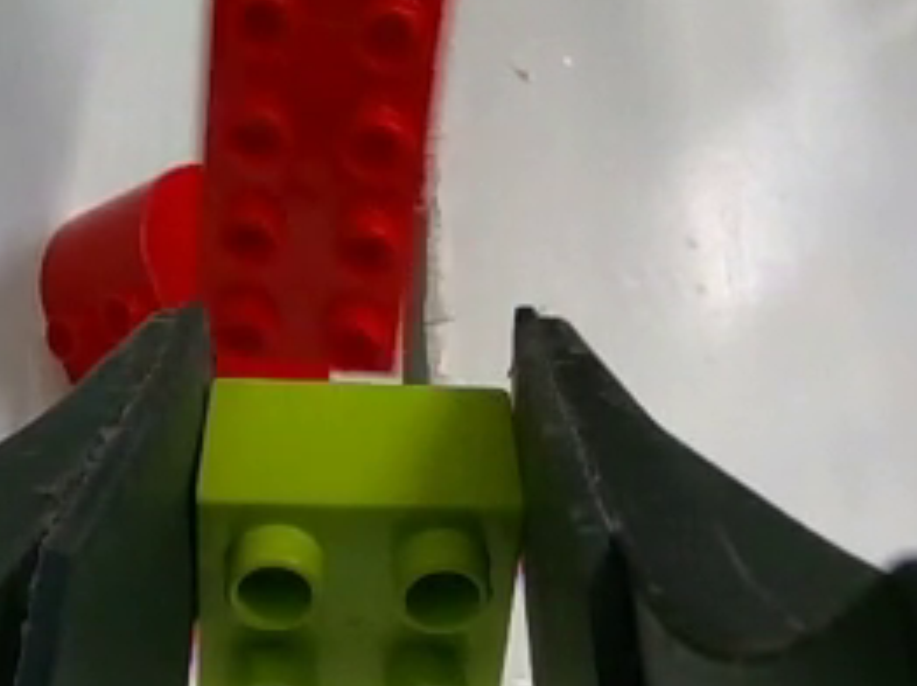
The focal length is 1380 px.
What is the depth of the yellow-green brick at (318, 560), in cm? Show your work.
Actual size ≈ 2.9 cm
Edge pixels: (199, 558), (514, 565)
Size in pixels = sqrt((514 - 199)^2 + (565 - 558)^2) = 315 px
Distance = focal length * actual size / size in pixels = 1380 * 2.9 / 315 = 12.7 cm
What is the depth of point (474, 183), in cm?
39.5
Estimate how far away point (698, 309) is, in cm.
47.7
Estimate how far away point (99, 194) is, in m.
0.29
